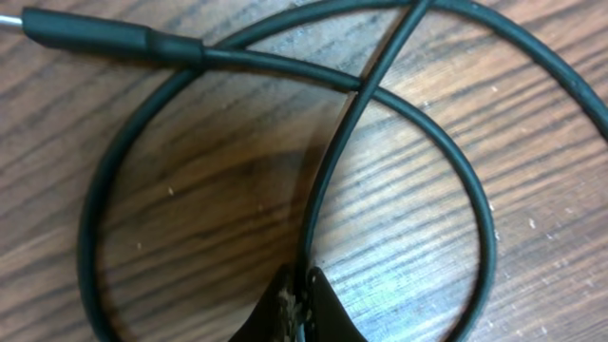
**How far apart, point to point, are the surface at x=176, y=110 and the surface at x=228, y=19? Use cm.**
2.9

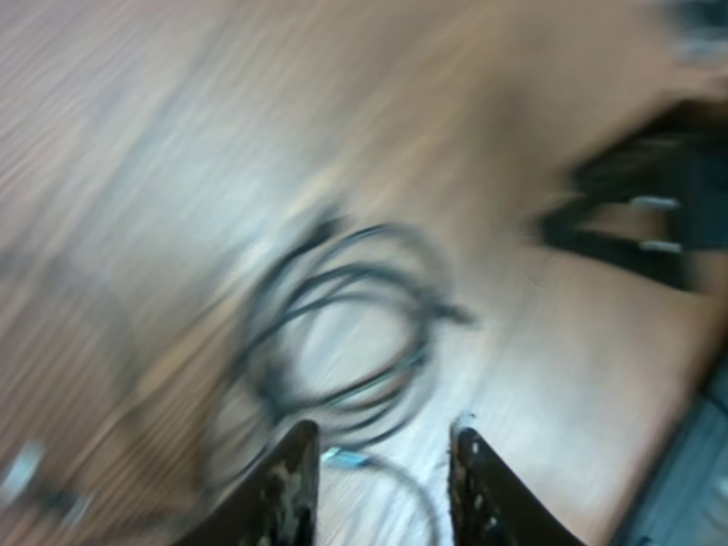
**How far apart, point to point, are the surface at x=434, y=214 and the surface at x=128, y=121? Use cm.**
20.2

